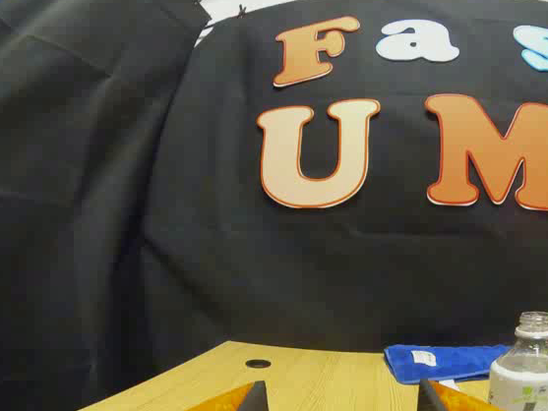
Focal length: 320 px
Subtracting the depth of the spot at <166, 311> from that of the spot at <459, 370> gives -39.2cm.
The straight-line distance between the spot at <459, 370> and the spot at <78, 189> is 97.2cm.
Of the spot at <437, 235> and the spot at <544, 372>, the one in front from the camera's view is the spot at <544, 372>.
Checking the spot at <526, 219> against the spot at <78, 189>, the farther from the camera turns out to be the spot at <78, 189>.
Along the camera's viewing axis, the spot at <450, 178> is 65.2cm out.
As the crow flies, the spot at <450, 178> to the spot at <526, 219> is 22.7cm.
